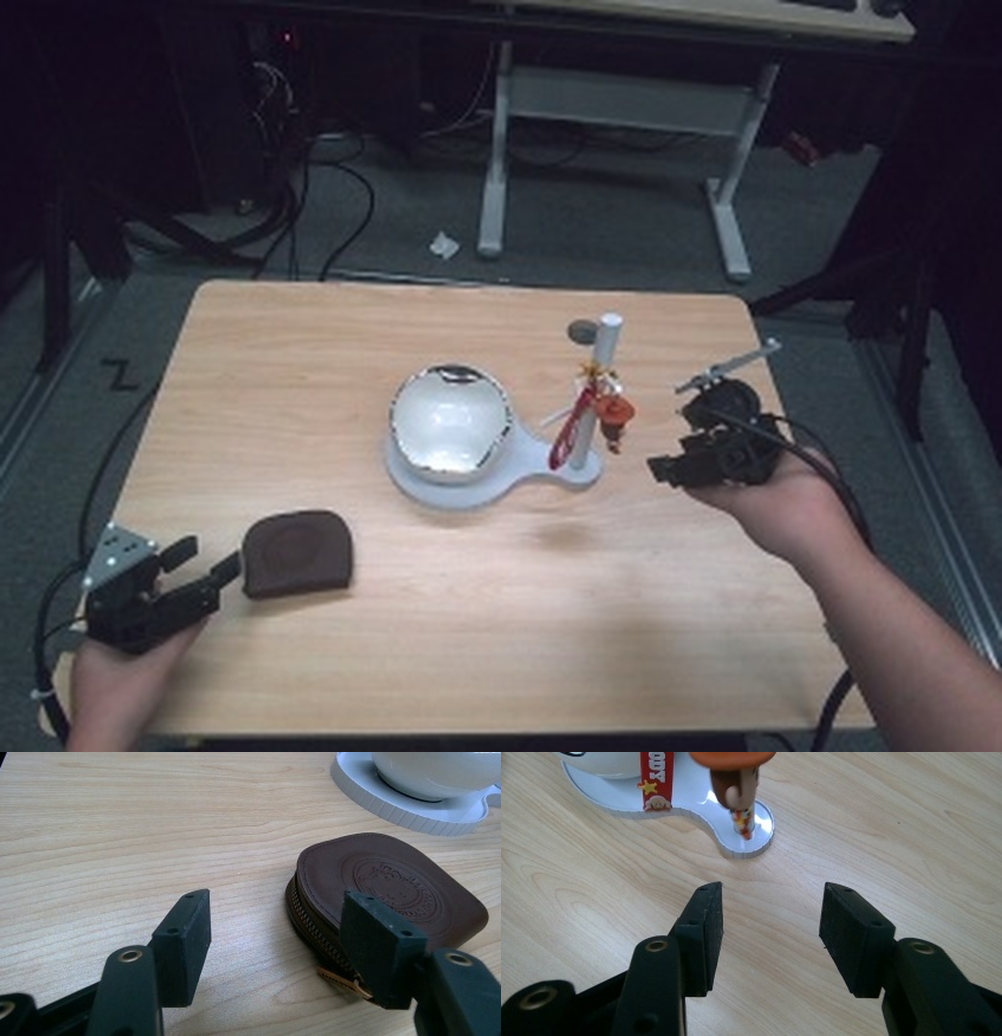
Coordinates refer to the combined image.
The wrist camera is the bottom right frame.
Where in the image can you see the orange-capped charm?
[736, 775]

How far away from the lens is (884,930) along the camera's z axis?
0.243ft

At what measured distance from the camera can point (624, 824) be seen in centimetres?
25.8

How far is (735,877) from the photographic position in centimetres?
24.8

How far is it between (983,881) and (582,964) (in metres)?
0.390

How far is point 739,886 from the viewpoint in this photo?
247mm

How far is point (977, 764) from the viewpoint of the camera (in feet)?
0.906

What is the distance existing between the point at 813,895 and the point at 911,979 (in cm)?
18.6

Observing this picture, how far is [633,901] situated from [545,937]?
0.284ft

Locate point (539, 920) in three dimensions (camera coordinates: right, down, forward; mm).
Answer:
(-198, 24, 239)

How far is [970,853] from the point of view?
0.256m

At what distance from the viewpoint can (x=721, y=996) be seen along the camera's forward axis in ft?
0.745

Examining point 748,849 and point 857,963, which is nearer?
point 857,963

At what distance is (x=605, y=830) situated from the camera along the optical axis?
0.257 m

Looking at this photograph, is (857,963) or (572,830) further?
(572,830)

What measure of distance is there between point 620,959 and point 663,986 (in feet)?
0.671

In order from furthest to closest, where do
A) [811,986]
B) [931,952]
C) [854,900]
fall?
[811,986] → [854,900] → [931,952]

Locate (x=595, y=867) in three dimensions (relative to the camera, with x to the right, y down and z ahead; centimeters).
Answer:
(-15.2, -2.7, 24.9)
